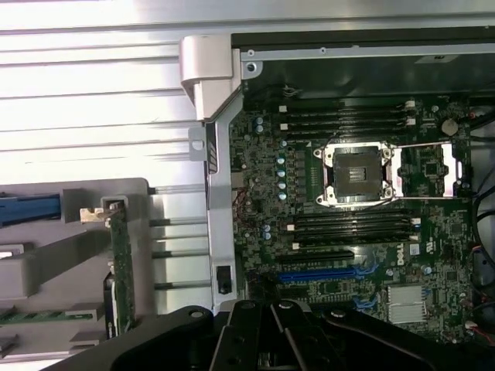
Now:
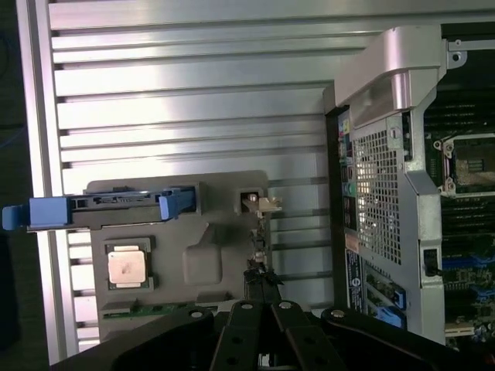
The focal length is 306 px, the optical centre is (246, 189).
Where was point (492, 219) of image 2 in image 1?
[374, 229]
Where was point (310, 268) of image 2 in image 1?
[192, 276]
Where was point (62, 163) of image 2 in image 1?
out of view
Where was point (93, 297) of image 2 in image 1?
out of view
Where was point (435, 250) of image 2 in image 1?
[228, 267]
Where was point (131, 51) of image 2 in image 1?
[11, 55]
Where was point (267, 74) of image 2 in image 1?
[149, 80]
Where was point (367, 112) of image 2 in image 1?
hidden
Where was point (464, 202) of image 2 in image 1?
[346, 212]
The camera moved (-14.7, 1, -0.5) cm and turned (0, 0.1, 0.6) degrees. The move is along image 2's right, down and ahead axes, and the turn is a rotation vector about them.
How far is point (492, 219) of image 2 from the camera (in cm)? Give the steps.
Same point in image 1: (374, 229)
Lens distortion: small
Without the rotation = (374, 229) rotated by (0, -0.1, -0.6) degrees = (374, 228)
Shift in x = 374 - 492 = -118 px
Pixels from centre = 374 - 246 = 128 px
Depth = (focal length × move right - pixels from centre × move ahead) / shift = (306 × (-14.7) - 128 × (-0.5)) / (-118) = (-4498.2 - (-64)) / (-118) = -4434.2 / (-118) = 37.6 cm
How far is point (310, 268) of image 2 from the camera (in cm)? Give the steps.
Same point in image 1: (192, 276)
Lens distortion: small
Without the rotation = (192, 276) rotated by (0, -0.1, -0.6) degrees = (192, 277)
Shift in x = 192 - 310 = -118 px
Pixels from centre = 192 - 246 = -54 px
Depth = (focal length × move right - pixels from centre × move ahead) / shift = (306 × (-14.7) - (-54) × (-0.5)) / (-118) = (-4498.2 - 27) / (-118) = -4525.2 / (-118) = 38.3 cm
